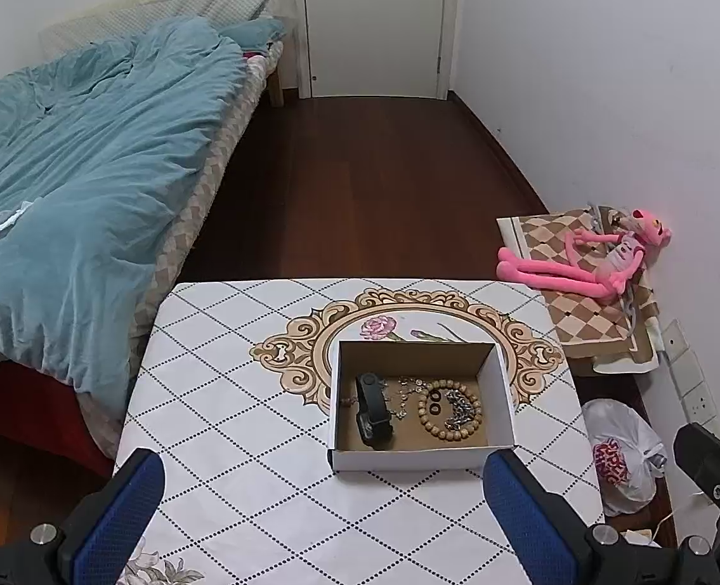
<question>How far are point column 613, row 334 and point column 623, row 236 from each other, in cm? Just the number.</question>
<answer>25.7</answer>
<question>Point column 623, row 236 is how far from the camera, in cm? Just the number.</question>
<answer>83.3</answer>
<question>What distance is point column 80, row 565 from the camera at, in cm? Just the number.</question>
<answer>4.9</answer>
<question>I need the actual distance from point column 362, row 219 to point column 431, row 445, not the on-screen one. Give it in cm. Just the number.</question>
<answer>107.3</answer>
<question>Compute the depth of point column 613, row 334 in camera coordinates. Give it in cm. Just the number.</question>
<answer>78.5</answer>
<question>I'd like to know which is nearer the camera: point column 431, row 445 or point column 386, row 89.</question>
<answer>point column 431, row 445</answer>
